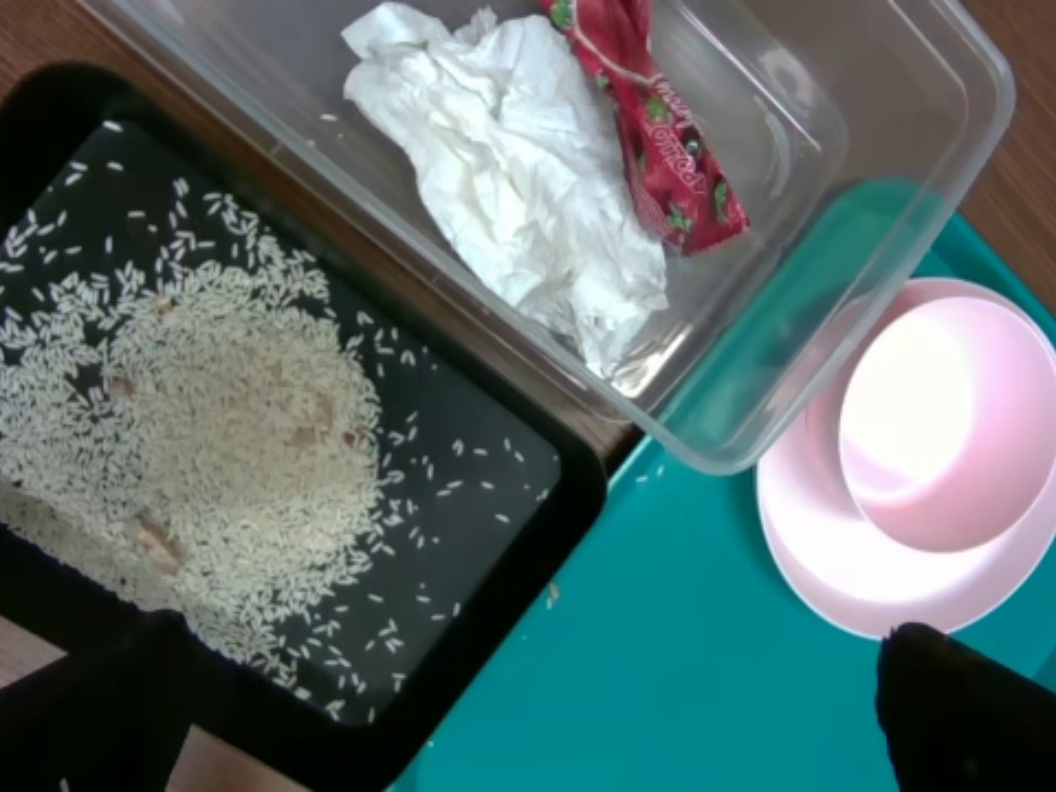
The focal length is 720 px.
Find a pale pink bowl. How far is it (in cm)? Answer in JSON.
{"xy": [951, 399], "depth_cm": 37.5}
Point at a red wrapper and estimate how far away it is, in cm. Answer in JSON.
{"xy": [694, 216], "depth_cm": 28.8}
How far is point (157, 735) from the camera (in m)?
0.086
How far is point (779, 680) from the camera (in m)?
0.381
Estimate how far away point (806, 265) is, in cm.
33.0
